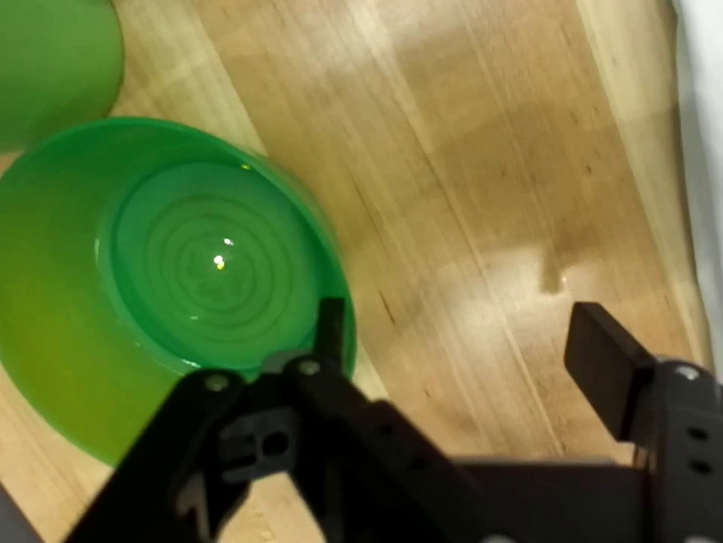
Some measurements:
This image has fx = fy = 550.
camera-nearest of pixel (644, 305) and pixel (659, 57): pixel (659, 57)
pixel (199, 78) vs pixel (221, 360) farther: pixel (221, 360)
distance pixel (502, 403) to pixel (659, 57): 129mm
distance from camera to pixel (502, 403): 213mm
pixel (370, 298) z distance from camera: 209mm
lens-to-pixel (50, 343) distance: 197mm
true distance pixel (199, 78) to pixel (221, 360): 108mm
